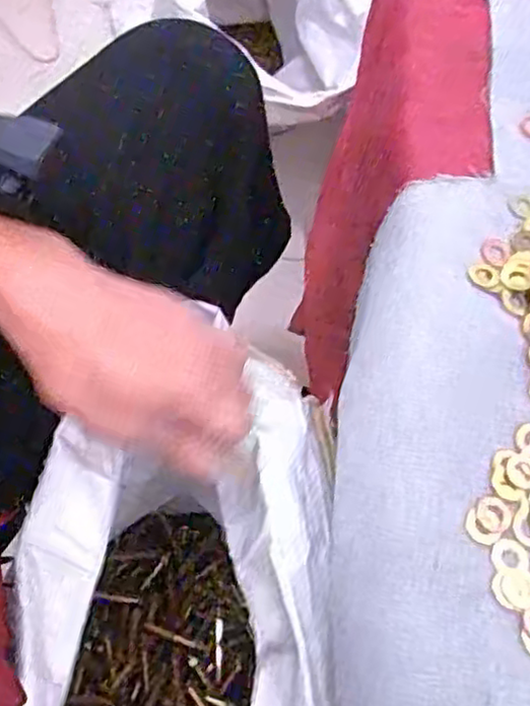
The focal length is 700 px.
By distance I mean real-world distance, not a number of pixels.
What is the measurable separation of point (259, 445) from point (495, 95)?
25.5 centimetres

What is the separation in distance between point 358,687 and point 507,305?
201mm

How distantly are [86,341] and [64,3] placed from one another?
0.99 metres

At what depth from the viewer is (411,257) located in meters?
0.39

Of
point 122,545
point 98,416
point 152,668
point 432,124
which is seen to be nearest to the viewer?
point 98,416

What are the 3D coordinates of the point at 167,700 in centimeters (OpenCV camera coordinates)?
(-8.0, 27.2, 55.3)

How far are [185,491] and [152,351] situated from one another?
0.836ft

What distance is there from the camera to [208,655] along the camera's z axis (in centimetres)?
57.1

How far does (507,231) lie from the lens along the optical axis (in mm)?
403

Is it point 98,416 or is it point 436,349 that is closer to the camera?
point 98,416

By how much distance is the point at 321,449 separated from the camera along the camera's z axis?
1.456 feet

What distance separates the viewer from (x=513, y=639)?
0.32 metres

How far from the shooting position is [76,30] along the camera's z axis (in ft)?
3.54

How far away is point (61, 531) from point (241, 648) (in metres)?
0.27

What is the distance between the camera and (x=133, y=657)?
0.57 meters

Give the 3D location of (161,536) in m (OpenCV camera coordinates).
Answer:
(-0.100, 0.171, 0.652)

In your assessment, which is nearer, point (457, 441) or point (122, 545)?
point (457, 441)

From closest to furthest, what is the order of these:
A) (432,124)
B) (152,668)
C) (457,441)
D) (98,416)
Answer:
(98,416) → (457,441) → (432,124) → (152,668)

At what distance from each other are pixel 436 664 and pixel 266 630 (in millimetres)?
99

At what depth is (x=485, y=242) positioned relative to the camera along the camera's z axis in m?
0.40

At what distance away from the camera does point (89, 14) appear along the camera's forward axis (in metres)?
1.07

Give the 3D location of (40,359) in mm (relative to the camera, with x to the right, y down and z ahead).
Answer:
(-102, 3, 303)

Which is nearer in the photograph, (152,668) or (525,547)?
(525,547)
